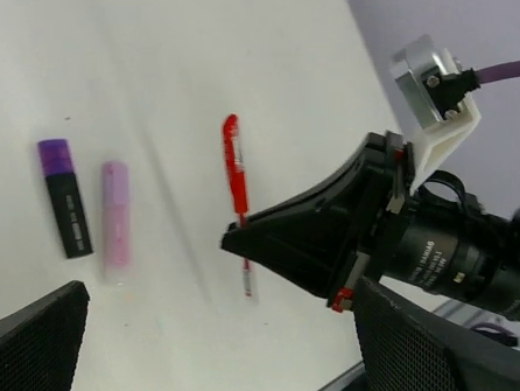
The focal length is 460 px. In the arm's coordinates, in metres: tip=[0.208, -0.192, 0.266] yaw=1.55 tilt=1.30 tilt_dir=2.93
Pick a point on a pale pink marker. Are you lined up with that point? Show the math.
Pale pink marker: at (116, 180)
Spot straight below the gripper: (33, 355)
Gap right in the picture ≈ 0.048 m
Gap up in the picture ≈ 0.156 m
Picture right, in the arm's axes = (cos(yaw), sin(yaw)) = (cos(1.55), sin(1.55)) = (0.021, 1.000)
Picture up, in the arm's axes = (-sin(yaw), cos(yaw)) = (-1.000, 0.021)
Move = gap right × picture right + gap up × picture up = 0.048 × (0.021, 1.000) + 0.156 × (-1.000, 0.021) = (-0.155, 0.051) m
Target = tip + move = (0.208, -0.192) + (-0.155, 0.051) = (0.053, -0.141) m
Length of the move = √((-0.155)² + 0.051²) = 0.163 m
Lined up (within 0.02 m)? 0.163 ≥ 0.02, so no
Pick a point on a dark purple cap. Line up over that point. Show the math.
Dark purple cap: at (56, 160)
Spot straight below the gripper: (33, 355)
Gap right in the picture ≈ -0.006 m (measured in the arm's xy plane; from this camera angle, the point appears right of the landing spot)
Gap up in the picture ≈ 0.160 m
Picture right, in the arm's axes = (cos(yaw), sin(yaw)) = (cos(1.55), sin(1.55)) = (0.021, 1.000)
Picture up, in the arm's axes = (-sin(yaw), cos(yaw)) = (-1.000, 0.021)
Move = gap right × picture right + gap up × picture up = -0.006 × (0.021, 1.000) + 0.160 × (-1.000, 0.021) = (-0.160, -0.003) m
Target = tip + move = (0.208, -0.192) + (-0.160, -0.003) = (0.048, -0.195) m
Length of the move = √((-0.160)² + (-0.003)²) = 0.160 m
Lined up to begin with (within 0.02 m)? 0.160 ≥ 0.02, so no
